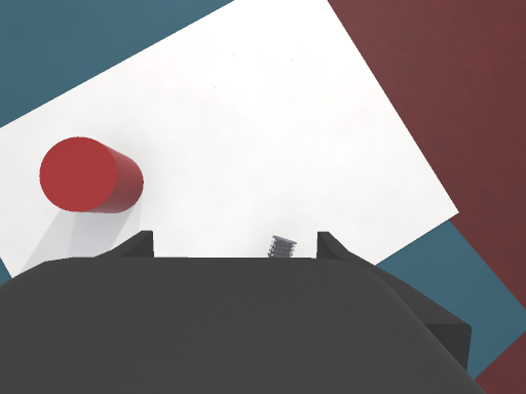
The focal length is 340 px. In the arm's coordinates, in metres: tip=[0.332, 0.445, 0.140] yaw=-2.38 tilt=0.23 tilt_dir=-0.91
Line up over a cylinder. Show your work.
Cylinder: at (89, 178)
Going straight down, the gripper lands at: (241, 235)
Gap right in the image ≈ -0.096 m
Gap up in the image ≈ 0.039 m
Image right, in the arm's axes = (cos(yaw), sin(yaw)) = (cos(-2.38), sin(-2.38)) = (-0.724, -0.690)
Image up, in the arm's axes = (-sin(yaw), cos(yaw)) = (0.690, -0.724)
Move = gap right * image right + gap up * image up = -0.096 * (-0.724, -0.690) + 0.039 * (0.690, -0.724) = (0.096, 0.038) m
Goal = tip + move = (0.332, 0.445) + (0.096, 0.038) = (0.428, 0.483) m
Distance to move = sqrt(0.096^2 + 0.038^2) = 0.103 m
Lined up to begin with (within 0.02 m)? 0.103 >= 0.02, so no
